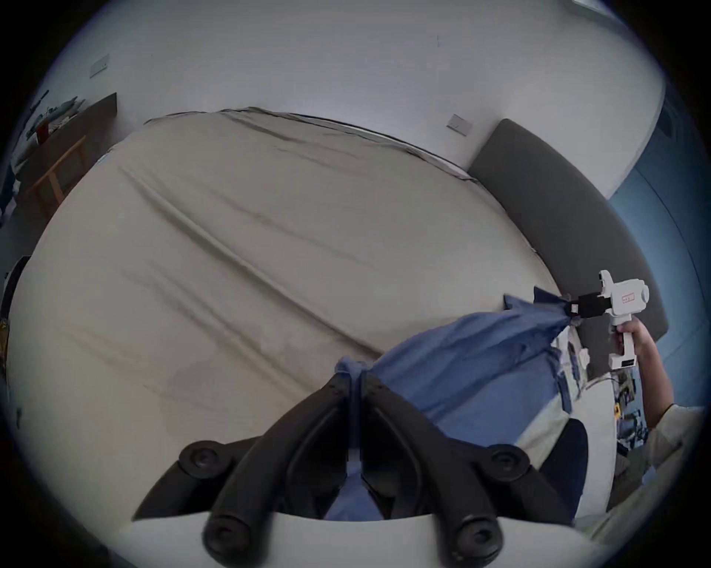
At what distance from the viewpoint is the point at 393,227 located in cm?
47.0

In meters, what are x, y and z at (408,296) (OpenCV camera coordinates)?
(0.095, 0.021, 0.370)

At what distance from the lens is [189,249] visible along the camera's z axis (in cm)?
26.7

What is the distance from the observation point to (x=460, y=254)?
1.687 ft

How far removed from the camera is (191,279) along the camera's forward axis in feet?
0.807

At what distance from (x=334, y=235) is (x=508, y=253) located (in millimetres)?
678

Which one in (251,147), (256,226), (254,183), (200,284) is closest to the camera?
(200,284)

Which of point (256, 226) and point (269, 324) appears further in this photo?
point (256, 226)

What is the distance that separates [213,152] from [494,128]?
1569 millimetres

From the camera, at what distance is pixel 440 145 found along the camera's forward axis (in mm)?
1086

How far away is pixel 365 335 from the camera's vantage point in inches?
11.75

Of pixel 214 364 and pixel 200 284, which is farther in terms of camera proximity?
pixel 200 284

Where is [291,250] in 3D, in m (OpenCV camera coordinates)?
(-0.107, -0.058, 0.337)

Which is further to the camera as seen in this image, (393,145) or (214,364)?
(393,145)

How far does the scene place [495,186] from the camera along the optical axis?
103.5cm

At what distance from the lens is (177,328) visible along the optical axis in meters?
0.205

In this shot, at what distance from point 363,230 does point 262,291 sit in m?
0.242

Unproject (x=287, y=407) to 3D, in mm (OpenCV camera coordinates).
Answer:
(-79, 143, 211)

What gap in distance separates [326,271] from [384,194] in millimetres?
339

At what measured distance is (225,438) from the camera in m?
0.164

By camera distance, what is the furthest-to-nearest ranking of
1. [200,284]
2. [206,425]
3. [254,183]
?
[254,183], [200,284], [206,425]

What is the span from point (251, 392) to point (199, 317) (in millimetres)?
119

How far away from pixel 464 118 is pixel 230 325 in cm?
150.7
